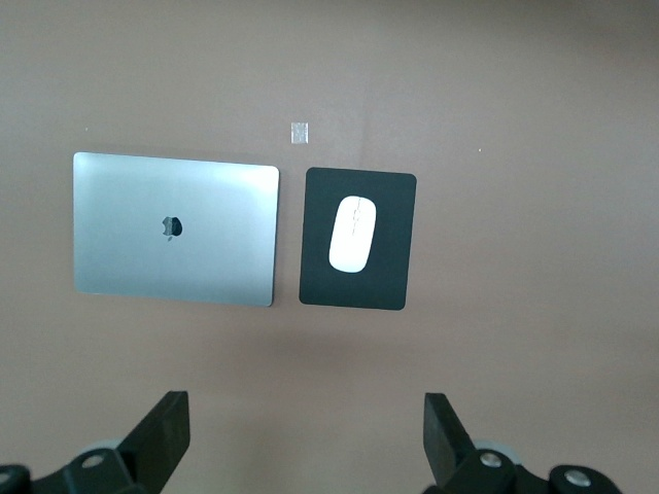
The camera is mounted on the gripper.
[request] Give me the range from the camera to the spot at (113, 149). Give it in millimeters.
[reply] 589 mm
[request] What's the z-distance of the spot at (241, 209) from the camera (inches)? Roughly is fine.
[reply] 23 in
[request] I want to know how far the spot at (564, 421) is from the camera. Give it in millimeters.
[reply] 640 mm
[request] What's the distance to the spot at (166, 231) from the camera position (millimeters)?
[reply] 594 mm
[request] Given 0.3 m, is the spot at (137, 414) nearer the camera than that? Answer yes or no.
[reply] no
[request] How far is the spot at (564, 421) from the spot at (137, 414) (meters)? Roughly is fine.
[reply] 0.69 m
